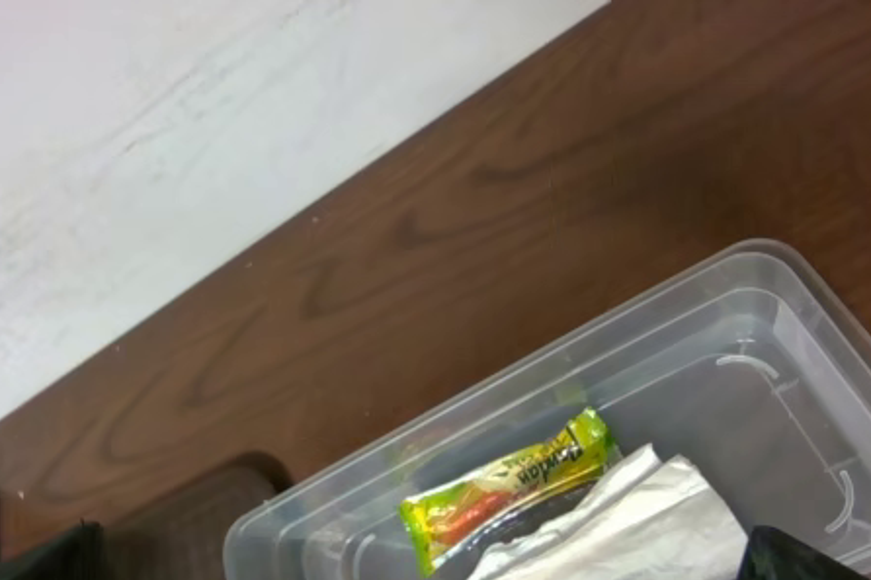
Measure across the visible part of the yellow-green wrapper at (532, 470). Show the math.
Physical size ≈ 12.9 cm
Endpoints: (413, 539), (606, 429)
Size in pixels = √((606 − 413)² + (539 − 429)²) = 222 px
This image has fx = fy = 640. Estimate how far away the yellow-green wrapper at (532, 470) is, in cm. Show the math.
Distance = focal length × physical size / size in pixels = 640 × 12.9 / 222 = 37.2 cm
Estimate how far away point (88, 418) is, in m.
0.595
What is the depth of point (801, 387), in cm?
32.6
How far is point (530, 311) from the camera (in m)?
0.419
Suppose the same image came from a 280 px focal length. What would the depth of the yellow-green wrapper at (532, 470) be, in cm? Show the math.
Distance = focal length × physical size / size in pixels = 280 × 12.9 / 222 = 16.3 cm
